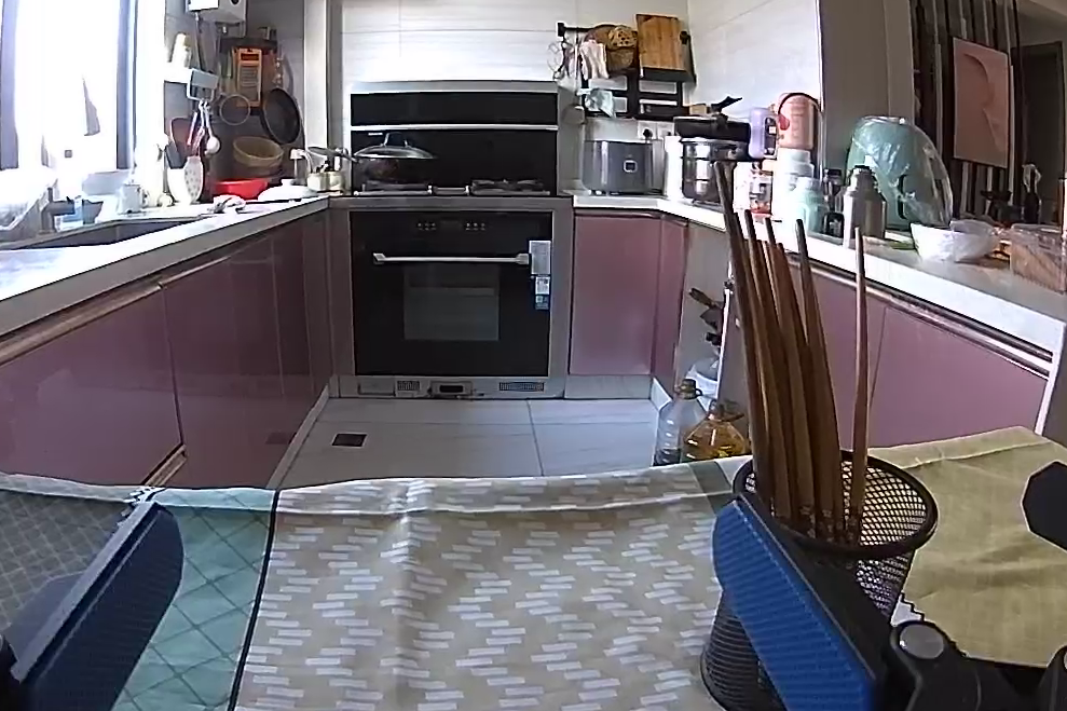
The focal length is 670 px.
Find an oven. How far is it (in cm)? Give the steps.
Pixel: (451, 286)
Opposite edges: (340, 296), (569, 297)
Size in pixels = √((569 − 340)² + (297 − 296)²) = 229 px
Physical size ≈ 85.3 cm
Depth = focal length × physical size / size in pixels = 670 × 85.3 / 229 = 249.6 cm
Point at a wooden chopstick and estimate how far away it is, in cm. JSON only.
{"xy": [829, 456], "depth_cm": 25.0}
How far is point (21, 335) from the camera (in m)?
0.678
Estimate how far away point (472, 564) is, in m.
0.347
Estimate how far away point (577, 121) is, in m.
2.773
